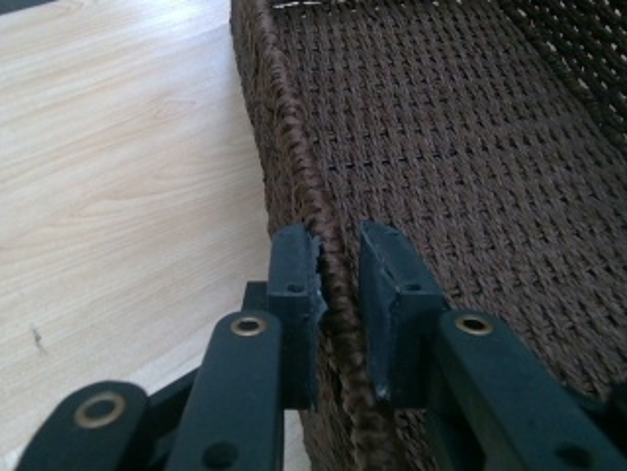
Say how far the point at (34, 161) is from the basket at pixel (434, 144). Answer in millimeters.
roughly 257 mm

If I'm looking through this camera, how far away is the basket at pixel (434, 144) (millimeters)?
roughly 281 mm

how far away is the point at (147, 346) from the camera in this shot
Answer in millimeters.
roughly 202 mm

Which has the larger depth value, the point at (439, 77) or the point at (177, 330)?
the point at (439, 77)

